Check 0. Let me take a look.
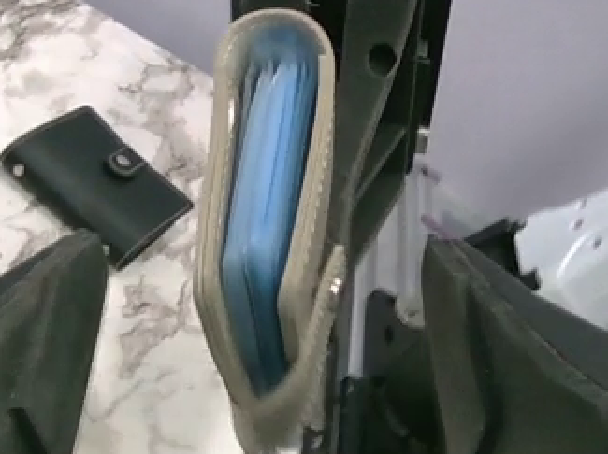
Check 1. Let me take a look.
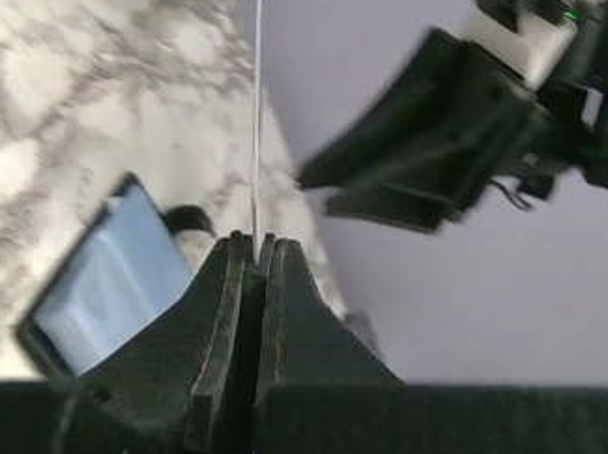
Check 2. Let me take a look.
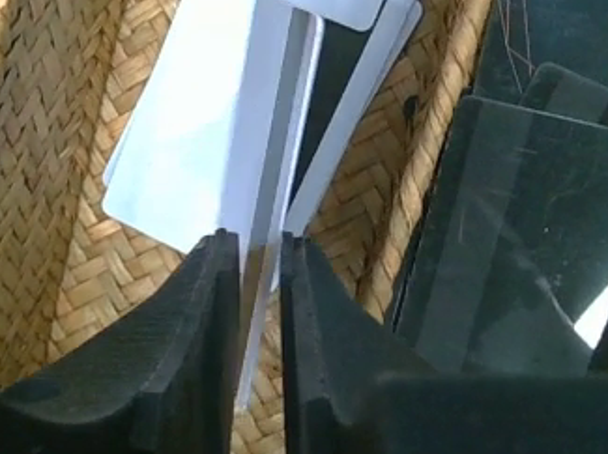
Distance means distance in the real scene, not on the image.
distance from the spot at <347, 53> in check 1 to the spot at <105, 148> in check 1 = 388 mm
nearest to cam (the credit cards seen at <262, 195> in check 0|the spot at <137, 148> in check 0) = The credit cards seen at <262, 195> in check 0
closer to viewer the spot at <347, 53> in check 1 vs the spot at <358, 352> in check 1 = The spot at <358, 352> in check 1
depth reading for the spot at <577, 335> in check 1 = 831 mm
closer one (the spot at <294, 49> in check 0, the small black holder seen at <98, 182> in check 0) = The spot at <294, 49> in check 0
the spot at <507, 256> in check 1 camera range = 819 mm
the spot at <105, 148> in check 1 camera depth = 460 mm
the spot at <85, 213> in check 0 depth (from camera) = 451 mm
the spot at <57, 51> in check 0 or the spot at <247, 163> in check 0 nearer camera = The spot at <247, 163> in check 0
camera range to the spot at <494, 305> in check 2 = 194 mm
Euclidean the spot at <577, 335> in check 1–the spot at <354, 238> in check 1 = 269 mm
